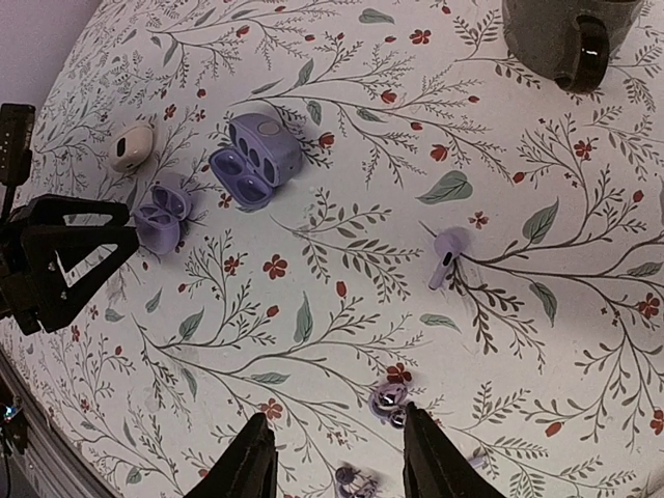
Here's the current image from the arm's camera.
From the camera's view, which side of the lilac earbud @ [448, 244] should you push, left or right, to slide it away from the dark mug @ [563, 38]? Return JSON.

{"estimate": "right"}

Which would survive longer if the image were gradually cropped from the right: the lilac earbud @ [448, 244] or the dark mug @ [563, 38]? Return JSON.

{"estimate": "the lilac earbud"}

A scan reads the image's pixels row by row starting from the bottom. Which does it reach first, the lilac earbud @ [448, 244] or the dark mug @ [563, 38]? Return JSON.

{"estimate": "the lilac earbud"}

